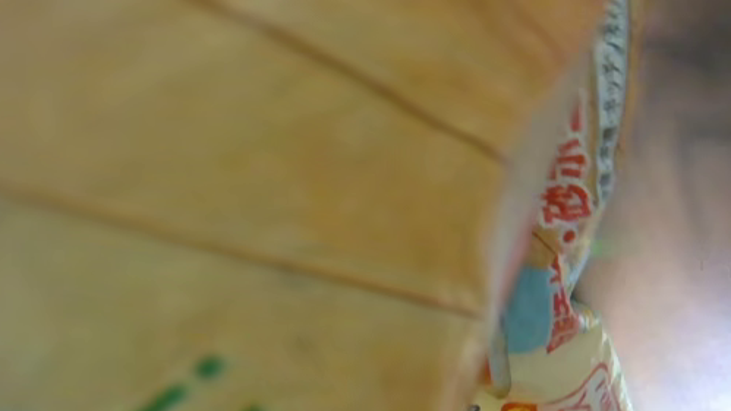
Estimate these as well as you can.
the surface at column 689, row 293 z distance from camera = 29.2 centimeters
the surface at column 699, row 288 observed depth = 28.6 centimeters
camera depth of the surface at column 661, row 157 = 31.5 centimeters
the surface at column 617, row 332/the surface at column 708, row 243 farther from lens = The surface at column 617, row 332
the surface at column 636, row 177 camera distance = 33.6 centimeters
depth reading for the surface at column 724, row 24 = 27.1 centimeters
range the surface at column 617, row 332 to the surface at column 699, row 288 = 7.9 centimeters
